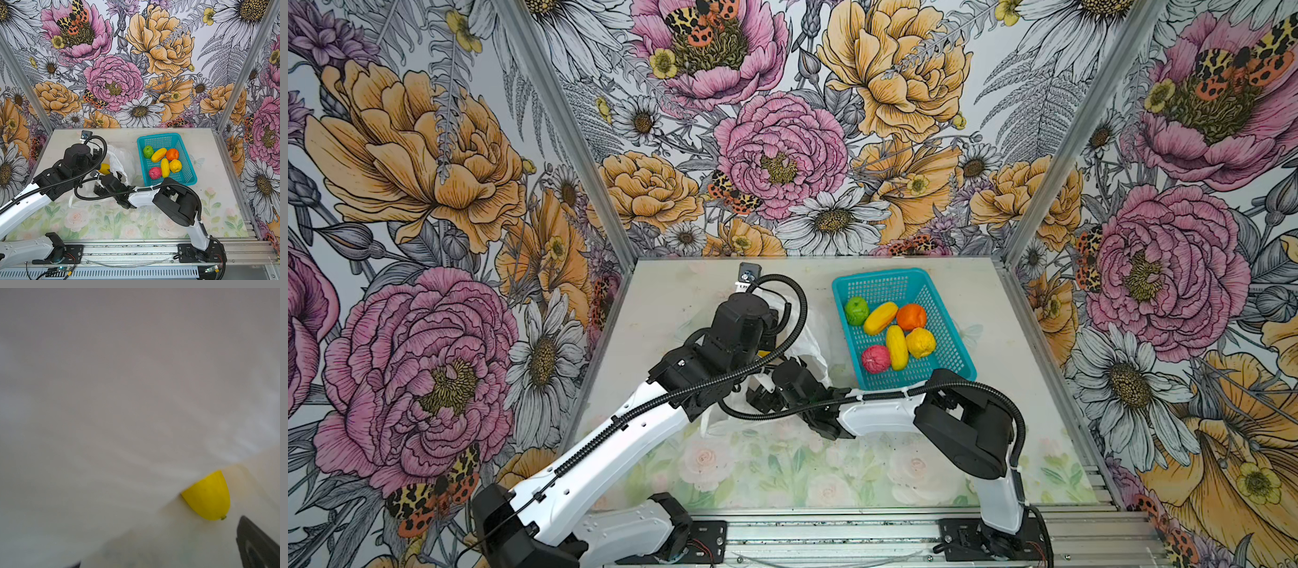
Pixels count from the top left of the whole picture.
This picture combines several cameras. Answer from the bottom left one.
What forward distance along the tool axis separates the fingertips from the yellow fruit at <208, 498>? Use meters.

It's 0.064 m.

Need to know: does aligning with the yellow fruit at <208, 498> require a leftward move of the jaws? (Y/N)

N

